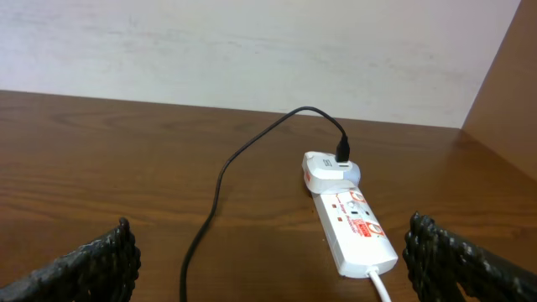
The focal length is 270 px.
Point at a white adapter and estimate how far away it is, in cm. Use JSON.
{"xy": [364, 254], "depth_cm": 27.5}
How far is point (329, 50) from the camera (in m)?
0.563
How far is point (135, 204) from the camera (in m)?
0.329
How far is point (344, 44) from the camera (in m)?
0.558
